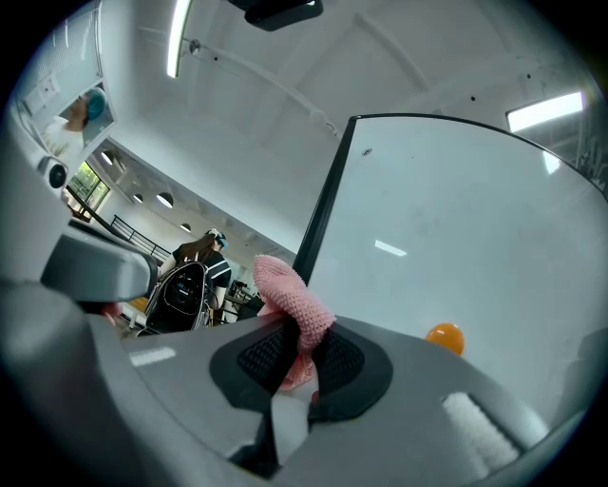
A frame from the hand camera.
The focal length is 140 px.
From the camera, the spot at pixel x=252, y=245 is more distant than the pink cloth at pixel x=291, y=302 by 5.96 m.
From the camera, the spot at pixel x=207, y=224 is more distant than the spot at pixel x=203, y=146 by 3.50 m.
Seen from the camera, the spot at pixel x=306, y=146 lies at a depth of 2.34 m.
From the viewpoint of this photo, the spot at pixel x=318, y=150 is 2.34 m away.
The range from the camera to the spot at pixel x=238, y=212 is 2.32 m.
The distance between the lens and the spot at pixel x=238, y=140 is 2.48 m.
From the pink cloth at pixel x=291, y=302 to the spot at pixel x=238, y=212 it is 2.56 m.
